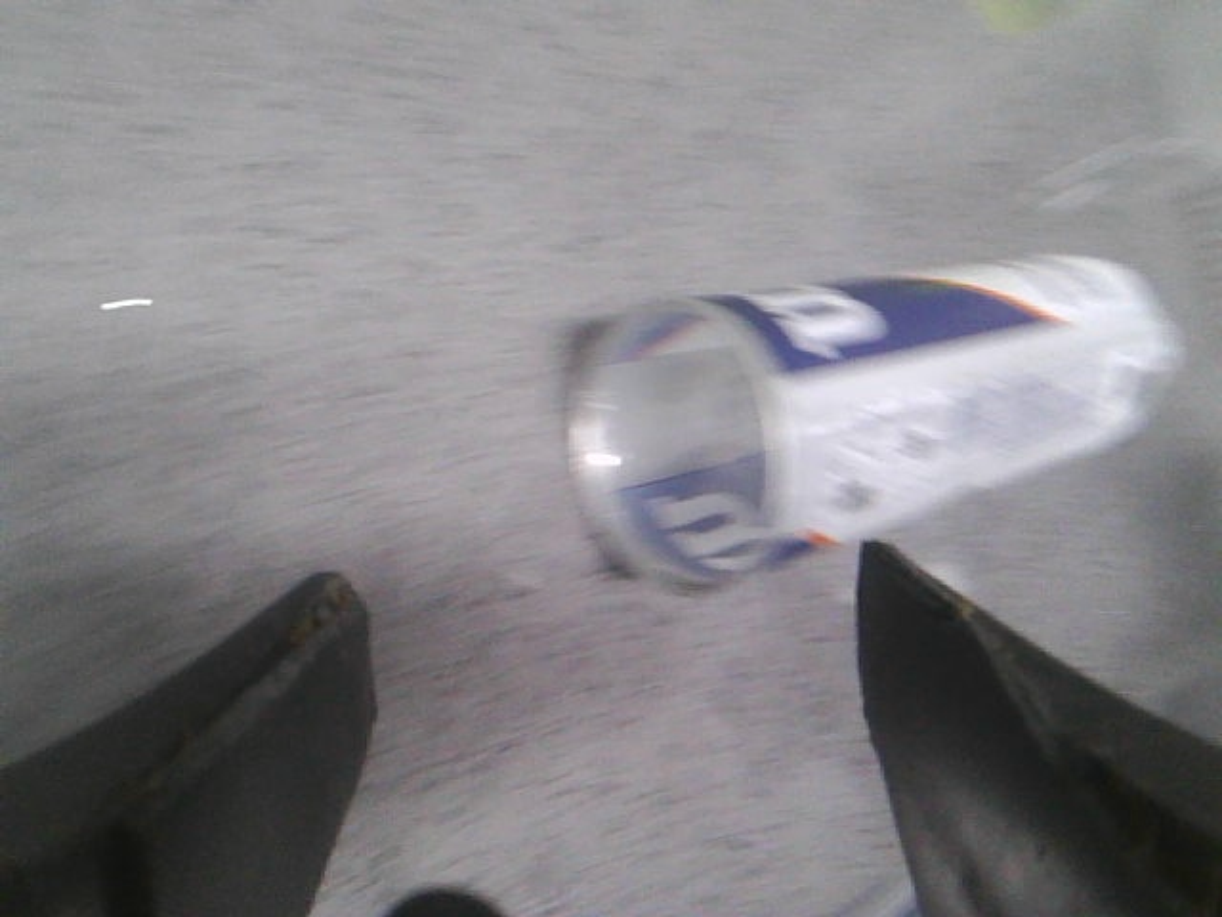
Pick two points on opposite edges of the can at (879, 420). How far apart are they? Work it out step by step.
Physical size ~ 6.4 cm
Opposite edges: (837, 284), (909, 516)
Size in the image = sqrt((909 - 837)**2 + (516 - 284)**2) = 243 px
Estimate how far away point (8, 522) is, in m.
0.185
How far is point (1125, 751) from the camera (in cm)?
7.1
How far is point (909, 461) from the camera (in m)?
0.238
